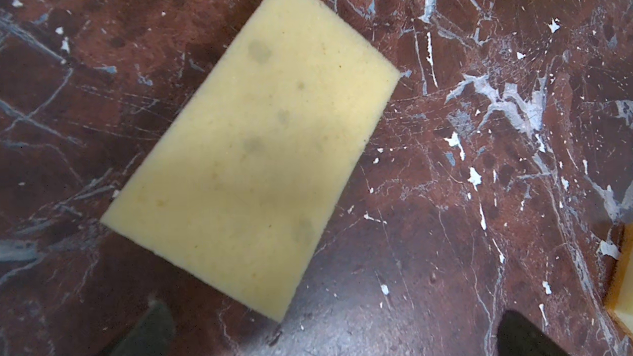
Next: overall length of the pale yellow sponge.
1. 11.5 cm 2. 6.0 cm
1
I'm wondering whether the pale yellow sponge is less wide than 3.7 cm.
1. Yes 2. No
2
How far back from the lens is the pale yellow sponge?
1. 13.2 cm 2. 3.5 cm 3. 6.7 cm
1
